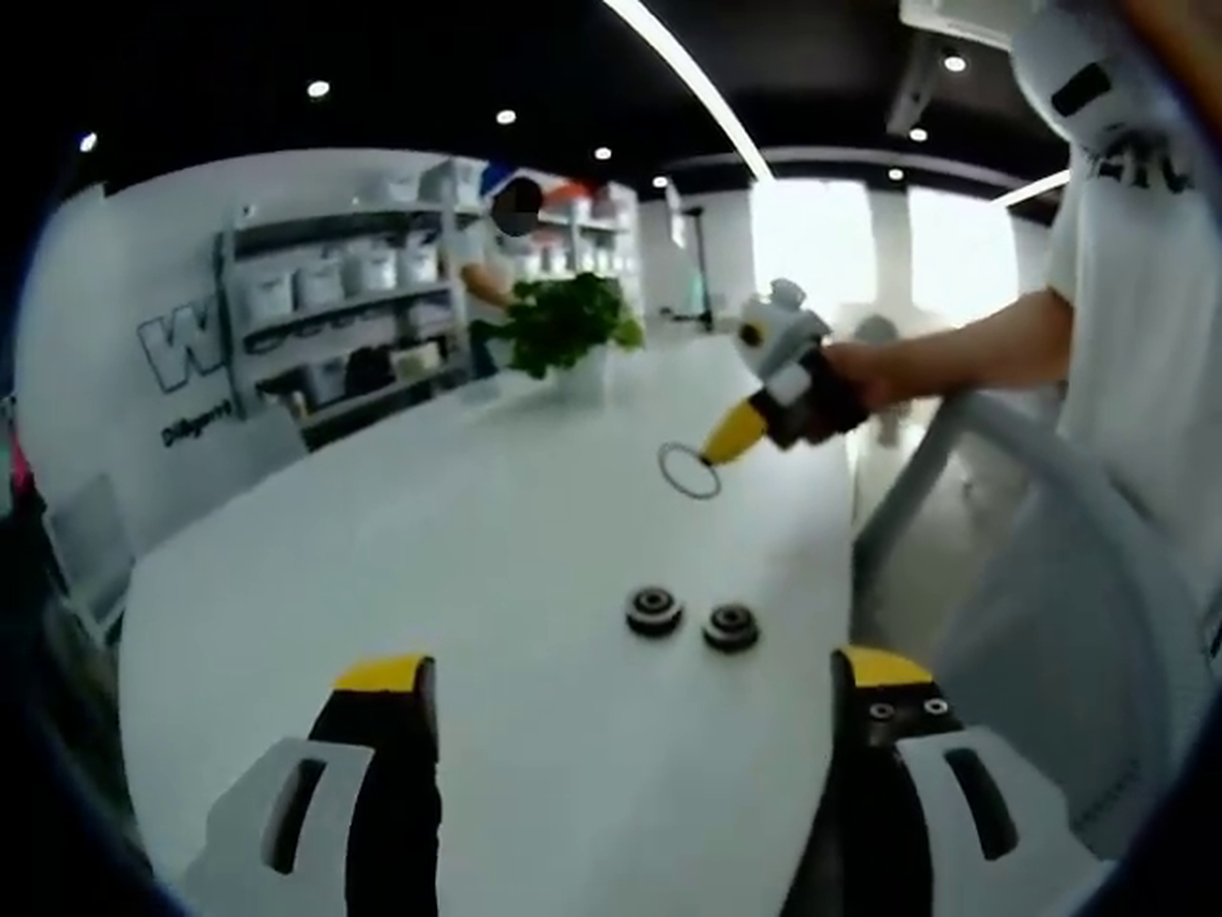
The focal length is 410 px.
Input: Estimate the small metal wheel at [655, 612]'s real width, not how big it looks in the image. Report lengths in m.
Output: 0.042 metres
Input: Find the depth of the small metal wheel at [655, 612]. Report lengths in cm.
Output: 29.7 centimetres
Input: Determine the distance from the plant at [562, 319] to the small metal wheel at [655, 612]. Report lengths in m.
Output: 0.721 metres
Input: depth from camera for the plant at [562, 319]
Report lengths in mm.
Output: 847 millimetres
